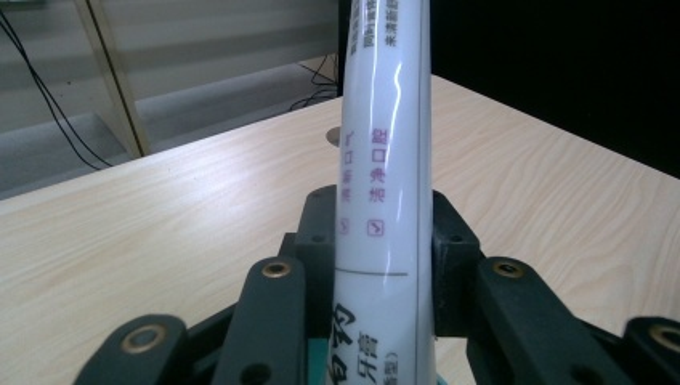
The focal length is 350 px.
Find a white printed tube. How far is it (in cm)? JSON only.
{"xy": [380, 344], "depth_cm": 7.3}
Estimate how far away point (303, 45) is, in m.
1.644
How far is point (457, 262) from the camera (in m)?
0.077
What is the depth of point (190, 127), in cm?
157.3
